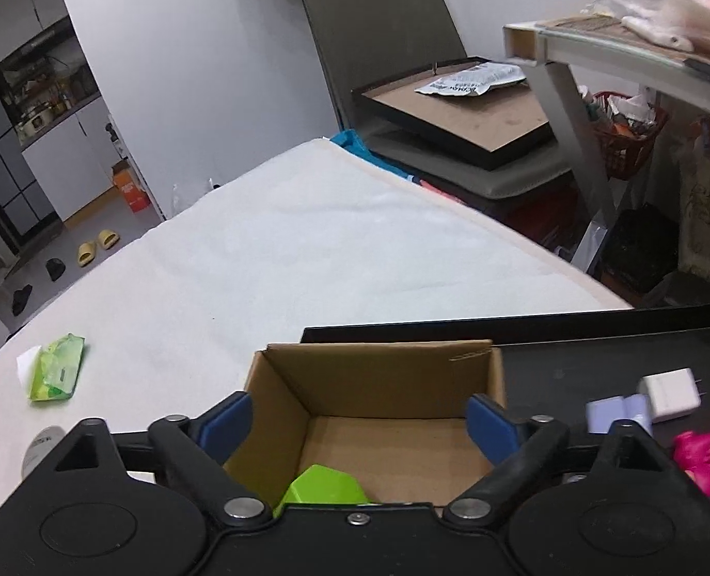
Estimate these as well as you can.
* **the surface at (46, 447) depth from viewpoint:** 29.1 centimetres
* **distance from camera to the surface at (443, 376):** 23.0 centimetres
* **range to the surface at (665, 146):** 52.3 centimetres
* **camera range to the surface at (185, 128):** 136.5 centimetres
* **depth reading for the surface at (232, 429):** 10.8 centimetres
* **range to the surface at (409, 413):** 27.1 centimetres
